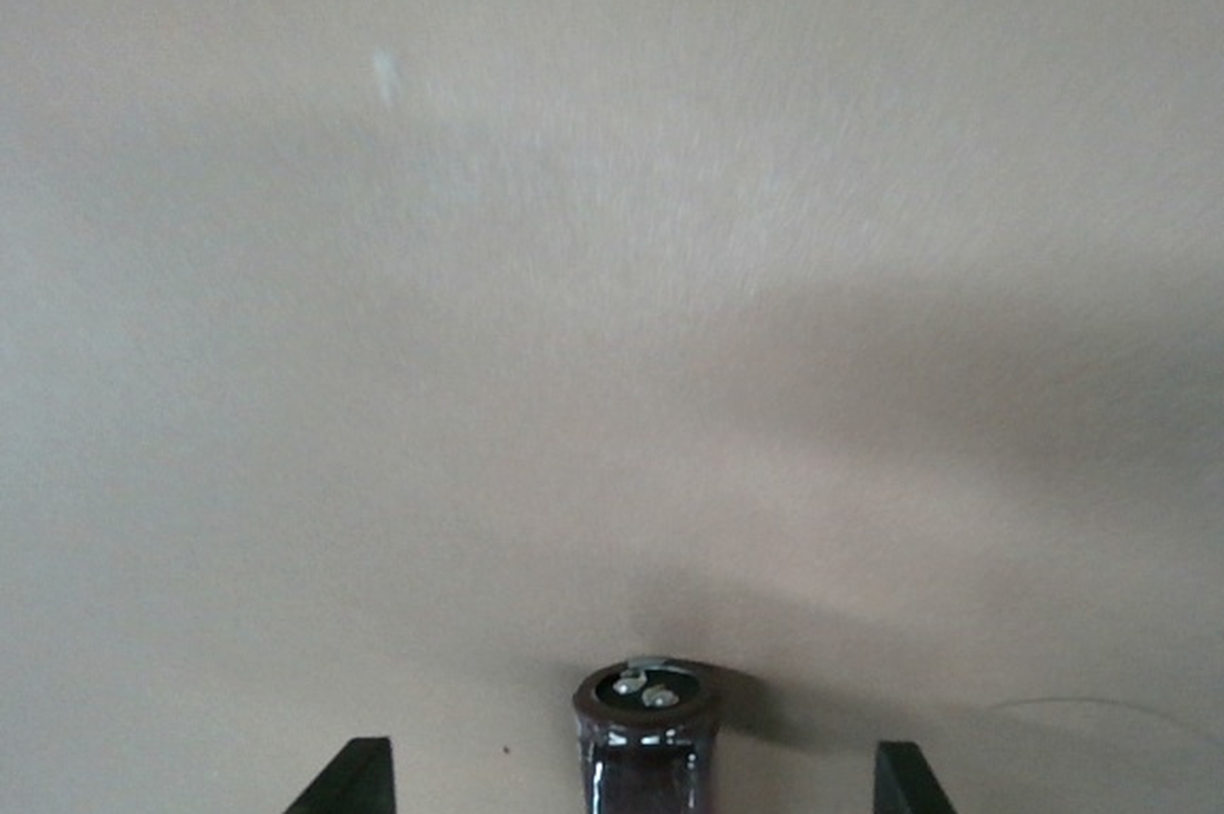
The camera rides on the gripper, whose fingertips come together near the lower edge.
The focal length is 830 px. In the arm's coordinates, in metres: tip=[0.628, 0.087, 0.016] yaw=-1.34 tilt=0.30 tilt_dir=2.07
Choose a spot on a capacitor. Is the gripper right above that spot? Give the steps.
Capacitor: pixel (648, 806)
Spot straight below the gripper: (633, 785)
Offset right in the picture: about 0.007 m
Offset up in the picture: about 0.002 m
Picture right, in the arm's axes = (cos(yaw), sin(yaw)) = (cos(-1.34), sin(-1.34)) = (0.229, -0.973)
Picture up, in the arm's axes = (-sin(yaw), cos(yaw)) = (0.973, 0.229)
Move = offset right * picture right + offset up * picture up = 0.007 * (0.229, -0.973) + 0.002 * (0.973, 0.229) = (0.004, -0.006) m
Target = tip + move = (0.628, 0.087) + (0.004, -0.006) = (0.632, 0.081) m
Length of the move = sqrt(0.004^2 + (-0.006)^2) = 0.007 m
Lined up (within 0.02 m)? 0.007 < 0.02, so yes
